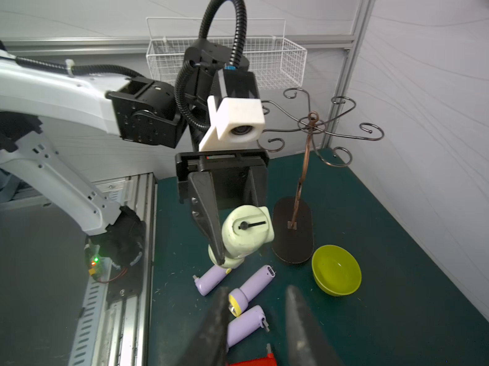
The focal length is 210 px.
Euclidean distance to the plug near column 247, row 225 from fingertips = 7cm
